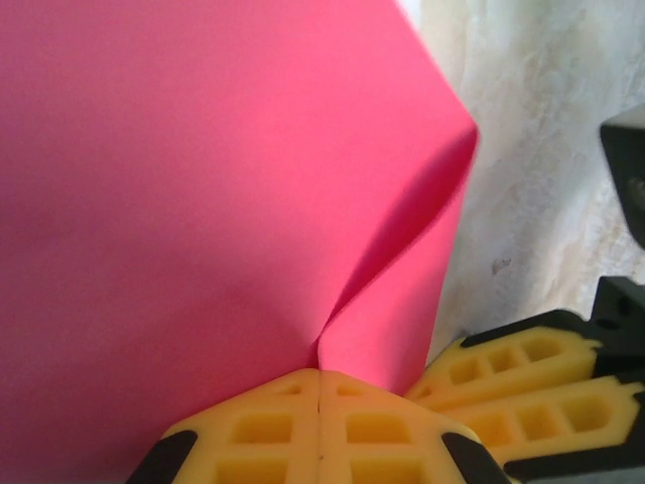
Question: Give the depth of point 335,136 relative to the camera.
Answer: Roughly 7.7 cm from the viewpoint.

Question: How far off is point 359,190 from whoever took this picture?
Answer: That's 8.5 cm.

Question: Point 287,120 is how far from the camera?
Answer: Looks like 6.8 cm.

Question: What depth would a depth sensor at the camera report for point 442,218?
Answer: 10.8 cm.

